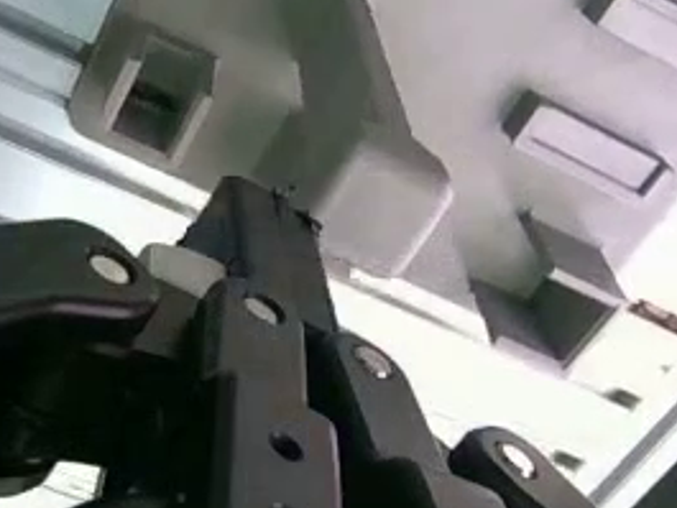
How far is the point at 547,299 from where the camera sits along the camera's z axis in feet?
1.332

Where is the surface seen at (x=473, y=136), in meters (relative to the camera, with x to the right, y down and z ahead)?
(0.047, -0.042, 0.376)

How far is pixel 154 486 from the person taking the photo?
0.104 meters

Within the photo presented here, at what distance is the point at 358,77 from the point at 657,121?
0.492ft

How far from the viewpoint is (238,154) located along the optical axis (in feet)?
1.217

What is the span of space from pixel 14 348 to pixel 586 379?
1.240ft

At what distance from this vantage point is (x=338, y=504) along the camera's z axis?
0.296 ft

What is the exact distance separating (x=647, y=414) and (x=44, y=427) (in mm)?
394

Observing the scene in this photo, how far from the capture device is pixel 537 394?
0.449 meters

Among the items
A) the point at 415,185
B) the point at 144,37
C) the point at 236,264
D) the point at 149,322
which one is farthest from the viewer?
the point at 144,37

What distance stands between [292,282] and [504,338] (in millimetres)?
248

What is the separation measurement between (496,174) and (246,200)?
237 millimetres

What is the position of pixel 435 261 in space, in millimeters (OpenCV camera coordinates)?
(36, 3, 402)

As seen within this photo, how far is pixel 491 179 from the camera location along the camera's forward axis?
0.385 metres

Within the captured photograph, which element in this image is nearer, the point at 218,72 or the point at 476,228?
the point at 218,72

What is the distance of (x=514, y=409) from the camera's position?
0.452 meters

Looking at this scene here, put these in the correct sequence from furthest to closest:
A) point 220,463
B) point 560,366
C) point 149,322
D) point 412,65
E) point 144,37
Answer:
point 560,366 > point 412,65 > point 144,37 > point 149,322 > point 220,463

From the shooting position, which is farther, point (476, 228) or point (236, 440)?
point (476, 228)

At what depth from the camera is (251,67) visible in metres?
0.355

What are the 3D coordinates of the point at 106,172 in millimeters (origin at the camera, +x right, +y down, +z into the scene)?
(-88, -31, 376)

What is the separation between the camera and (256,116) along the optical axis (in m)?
0.364

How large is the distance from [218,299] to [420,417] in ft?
0.091

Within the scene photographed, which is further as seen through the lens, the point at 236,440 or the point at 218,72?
the point at 218,72
